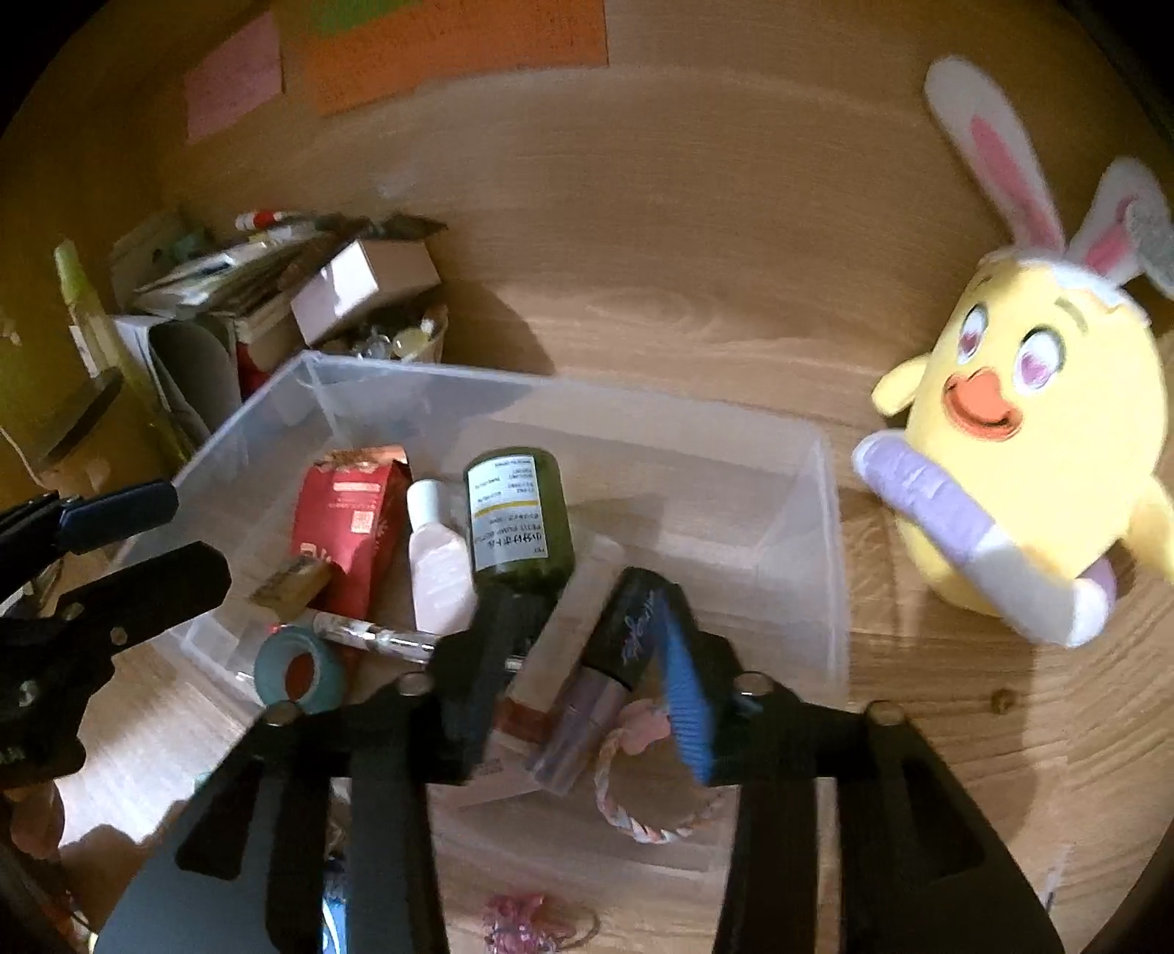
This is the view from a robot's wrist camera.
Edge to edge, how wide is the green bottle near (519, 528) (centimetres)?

Approximately 3.7 cm.

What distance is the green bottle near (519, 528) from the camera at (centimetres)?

Approximately 16.3 cm.

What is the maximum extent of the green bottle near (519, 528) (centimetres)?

Approximately 5.6 cm.

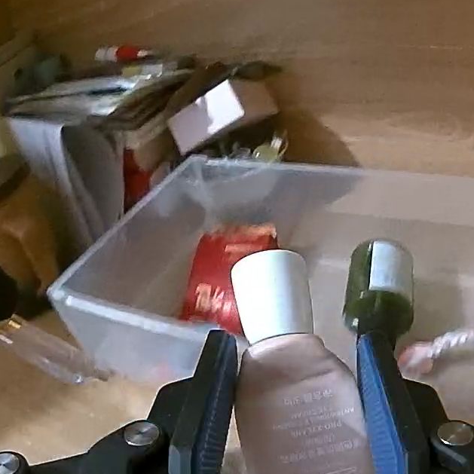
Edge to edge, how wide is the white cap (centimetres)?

Approximately 2.0 cm.

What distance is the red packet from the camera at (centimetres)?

Approximately 31.5 cm.

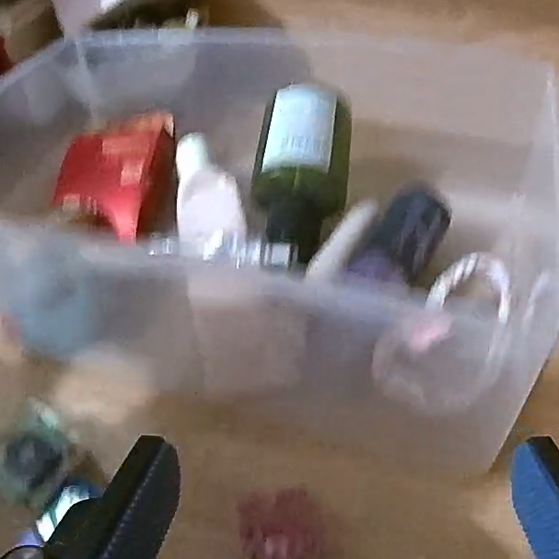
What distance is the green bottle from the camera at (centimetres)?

Approximately 22.2 cm.

